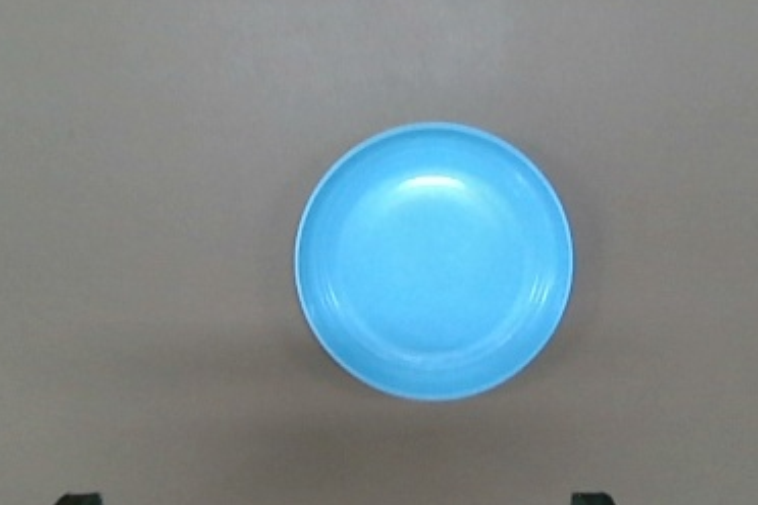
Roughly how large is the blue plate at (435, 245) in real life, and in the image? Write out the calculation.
Actual span ≈ 19.8 cm
Edges: (434, 123), (434, 398)
Span in pixels = 398 - 123 = 275 px
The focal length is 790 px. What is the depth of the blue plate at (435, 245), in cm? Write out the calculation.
Distance from the camera = focal length × actual span / span in pixels = 790 × 19.8 / 275 = 56.9 cm
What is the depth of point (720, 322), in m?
0.589
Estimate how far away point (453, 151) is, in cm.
56.9
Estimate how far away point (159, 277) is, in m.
0.584
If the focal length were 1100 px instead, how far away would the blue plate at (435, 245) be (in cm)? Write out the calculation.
Distance from the camera = focal length × actual span / span in pixels = 1100 × 19.8 / 275 = 79.2 cm
